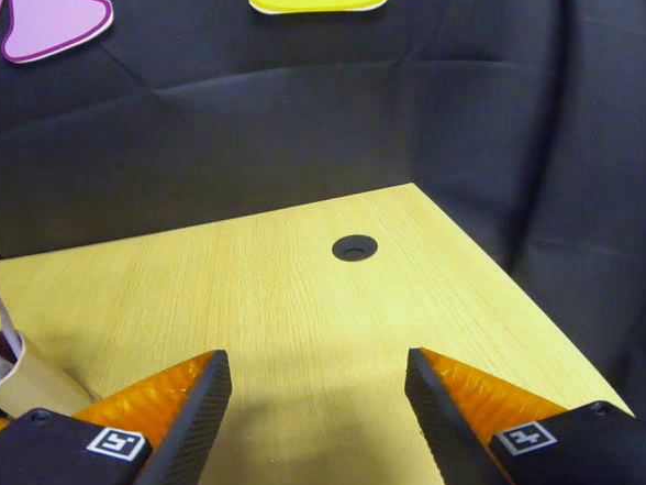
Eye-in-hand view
(1) Need the farther of the black cloth wall at 311,127 and the spot at 78,321 from the camera.
Solution: black cloth wall at 311,127
(2) How far apart are the desktop at 278,291 and the black cloth wall at 311,127 in real space, point to point? (Unit: centimeters) Leave out the unit.
Solution: 23.6
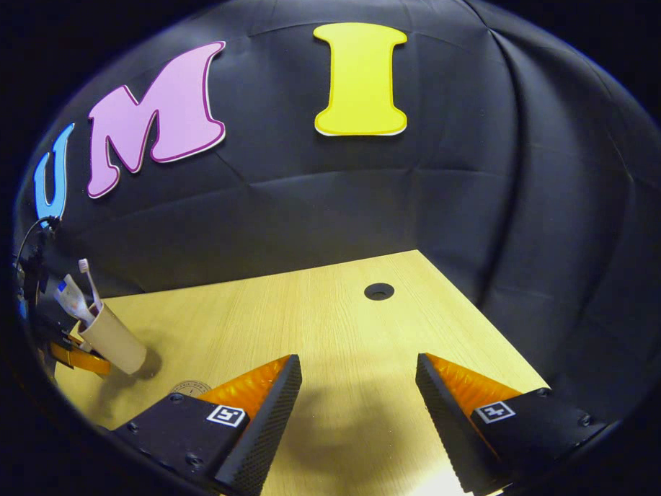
(3) Need the farther of the spot at 298,100 and the spot at 341,272 from the camera.
Solution: spot at 341,272
(4) How far apart are the coaster at 191,387 and the desktop at 347,330 in real space, point to point? (Unit: centimeters) Leave out the unit.
Solution: 25.0
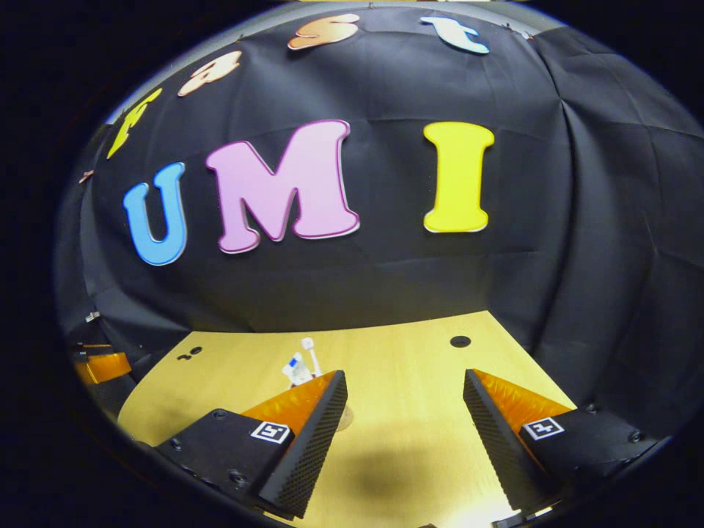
(5) Need the farther of the spot at 243,263 and the spot at 490,362 from the camera.
Solution: spot at 243,263
(6) How far apart are the spot at 329,287 and the tabletop at 400,352 in real space, point to point? (Unit: centimeters) Leave out the unit.
Solution: 26.0
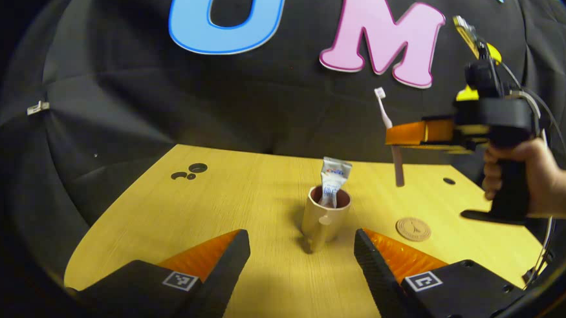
(7) Need the farther of the cup at 325,216 and the bench at 253,189 from the camera.
Solution: bench
(8) How far apart are the coaster at 413,229 and the spot at 316,289 in real space, point to point? (Unit: centimeters) Leave out the unit.
Solution: 27.2
